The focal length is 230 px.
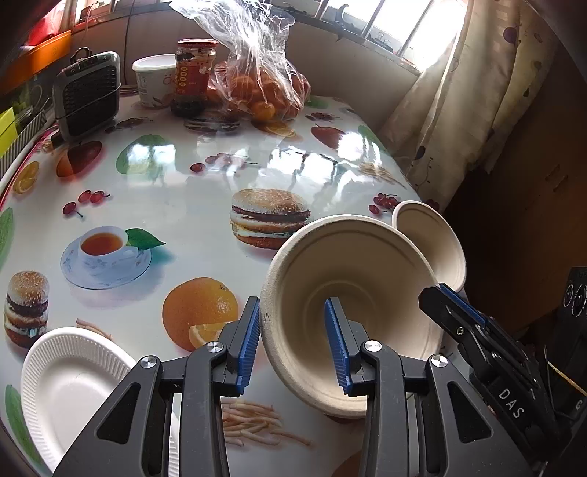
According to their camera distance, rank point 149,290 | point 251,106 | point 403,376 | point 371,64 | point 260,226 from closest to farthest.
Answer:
point 403,376, point 149,290, point 260,226, point 251,106, point 371,64

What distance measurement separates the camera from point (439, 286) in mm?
142

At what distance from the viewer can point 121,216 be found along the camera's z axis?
0.602 feet

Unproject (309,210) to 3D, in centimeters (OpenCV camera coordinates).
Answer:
(2.1, -4.3, 26.6)

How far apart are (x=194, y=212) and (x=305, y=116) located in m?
0.34

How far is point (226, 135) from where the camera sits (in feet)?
0.98

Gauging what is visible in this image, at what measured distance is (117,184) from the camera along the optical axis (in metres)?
0.20

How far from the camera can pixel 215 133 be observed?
0.29 meters

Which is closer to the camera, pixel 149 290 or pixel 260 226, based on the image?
pixel 149 290

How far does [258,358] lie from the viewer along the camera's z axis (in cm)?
16.4

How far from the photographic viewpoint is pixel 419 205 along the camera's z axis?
26.4cm

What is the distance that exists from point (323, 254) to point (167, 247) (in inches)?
5.55

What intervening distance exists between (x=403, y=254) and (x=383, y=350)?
10.1 cm

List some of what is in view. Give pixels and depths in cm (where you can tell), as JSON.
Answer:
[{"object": "tilted bowl", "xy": [352, 293], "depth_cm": 17.2}, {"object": "desk", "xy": [176, 191], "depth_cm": 22.1}, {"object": "white plate", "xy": [69, 382]}]

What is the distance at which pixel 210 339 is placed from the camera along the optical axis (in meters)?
0.16

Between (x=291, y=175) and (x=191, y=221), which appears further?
(x=291, y=175)

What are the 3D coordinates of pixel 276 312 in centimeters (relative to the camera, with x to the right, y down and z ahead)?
(-0.9, 3.5, 11.8)

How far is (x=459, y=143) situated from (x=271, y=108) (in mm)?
447
